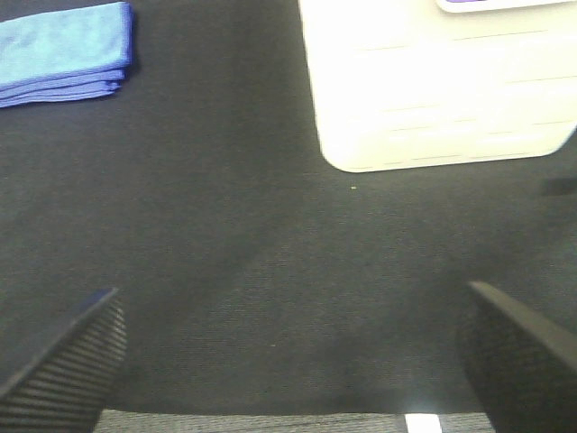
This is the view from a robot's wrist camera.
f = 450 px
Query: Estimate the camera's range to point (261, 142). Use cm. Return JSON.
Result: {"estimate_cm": 43.8}
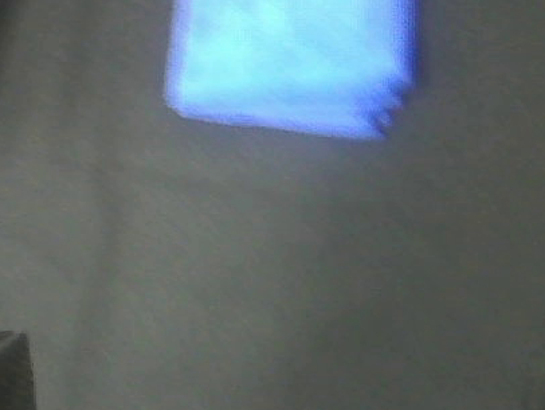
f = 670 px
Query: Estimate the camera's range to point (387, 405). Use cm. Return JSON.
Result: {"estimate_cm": 39.8}
